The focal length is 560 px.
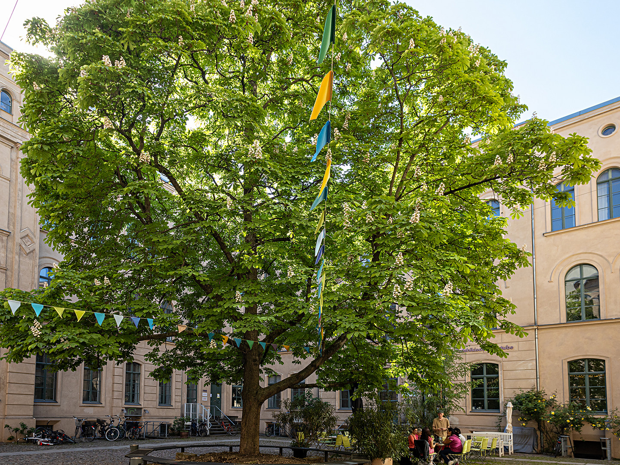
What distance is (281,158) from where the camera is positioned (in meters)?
12.0

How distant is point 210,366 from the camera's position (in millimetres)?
15026

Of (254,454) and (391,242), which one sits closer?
(391,242)

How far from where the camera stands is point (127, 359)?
12.9 metres

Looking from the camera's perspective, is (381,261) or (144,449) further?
(144,449)

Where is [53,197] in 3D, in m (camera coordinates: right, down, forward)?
(-5.51, -0.75, 11.86)

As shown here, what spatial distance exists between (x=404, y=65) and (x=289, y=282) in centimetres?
524

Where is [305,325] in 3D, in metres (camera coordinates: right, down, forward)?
(-0.10, 1.99, 11.91)

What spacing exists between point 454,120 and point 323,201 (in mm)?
3701

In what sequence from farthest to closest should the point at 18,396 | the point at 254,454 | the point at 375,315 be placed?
the point at 18,396 → the point at 254,454 → the point at 375,315

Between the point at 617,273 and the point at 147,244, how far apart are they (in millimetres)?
16439

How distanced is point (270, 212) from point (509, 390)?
50.4ft

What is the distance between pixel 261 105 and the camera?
1321cm

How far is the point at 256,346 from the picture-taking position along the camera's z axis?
13.4m

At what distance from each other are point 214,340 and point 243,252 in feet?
7.02

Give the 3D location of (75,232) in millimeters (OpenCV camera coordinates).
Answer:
(-5306, -5, 12520)

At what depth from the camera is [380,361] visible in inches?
532

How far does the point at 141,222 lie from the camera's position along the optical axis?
42.8 feet

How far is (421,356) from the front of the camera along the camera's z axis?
1277 centimetres

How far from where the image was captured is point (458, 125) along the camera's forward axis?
41.7 feet

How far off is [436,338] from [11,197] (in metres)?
16.4

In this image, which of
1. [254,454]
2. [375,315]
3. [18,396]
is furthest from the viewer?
[18,396]

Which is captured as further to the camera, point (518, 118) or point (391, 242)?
point (518, 118)
